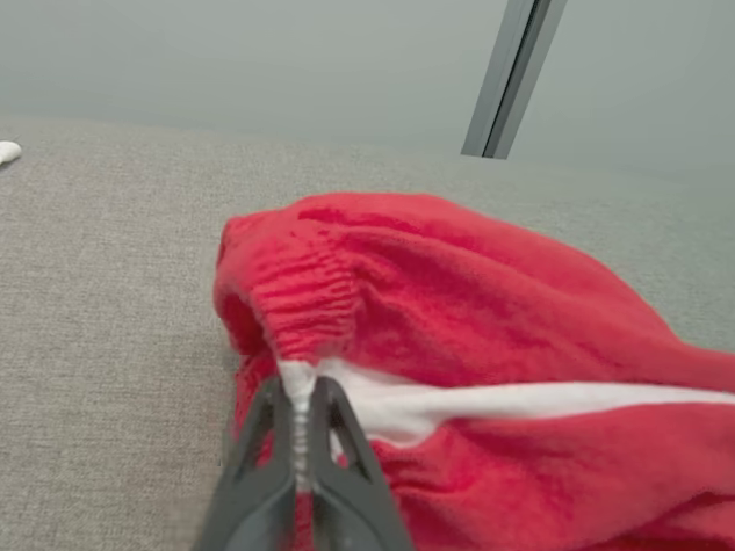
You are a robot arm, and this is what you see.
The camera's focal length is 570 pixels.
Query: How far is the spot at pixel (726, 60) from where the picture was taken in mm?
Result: Somewhere near 690 millimeters.
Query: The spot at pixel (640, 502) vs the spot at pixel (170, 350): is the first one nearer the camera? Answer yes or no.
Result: Yes.
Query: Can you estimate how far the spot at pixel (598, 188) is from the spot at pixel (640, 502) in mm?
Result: Straight line: 304 millimeters.
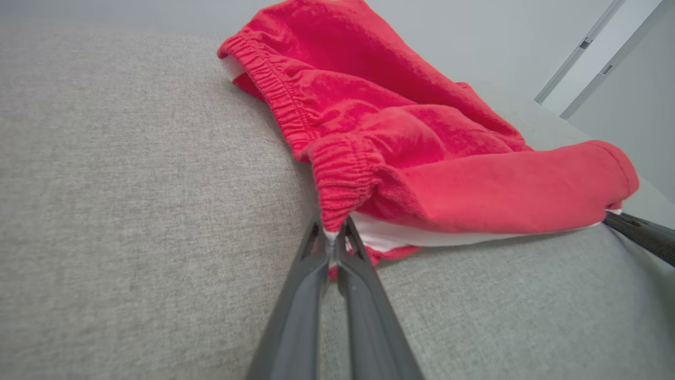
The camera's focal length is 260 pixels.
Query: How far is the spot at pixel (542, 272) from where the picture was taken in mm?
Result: Somewhere near 151 millimeters.
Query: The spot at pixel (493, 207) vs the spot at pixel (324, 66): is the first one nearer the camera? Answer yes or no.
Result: Yes.
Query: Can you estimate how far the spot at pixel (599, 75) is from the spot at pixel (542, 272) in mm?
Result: Straight line: 1329 millimeters.
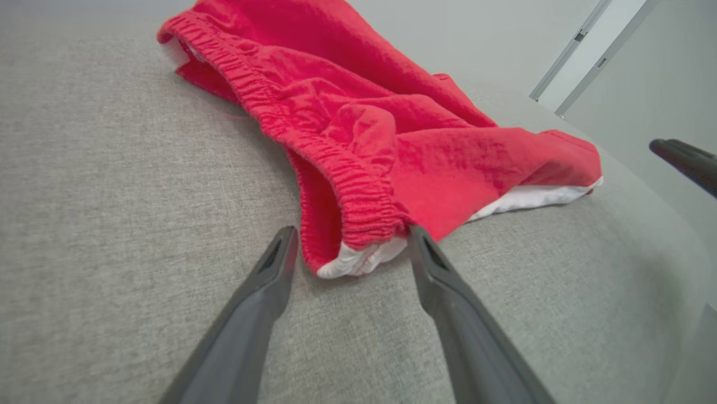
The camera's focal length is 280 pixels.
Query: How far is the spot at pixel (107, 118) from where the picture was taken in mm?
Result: Somewhere near 134 millimeters.
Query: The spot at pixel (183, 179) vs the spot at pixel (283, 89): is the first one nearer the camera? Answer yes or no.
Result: Yes.
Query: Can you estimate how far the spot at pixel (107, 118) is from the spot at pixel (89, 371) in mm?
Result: Straight line: 117 millimeters.
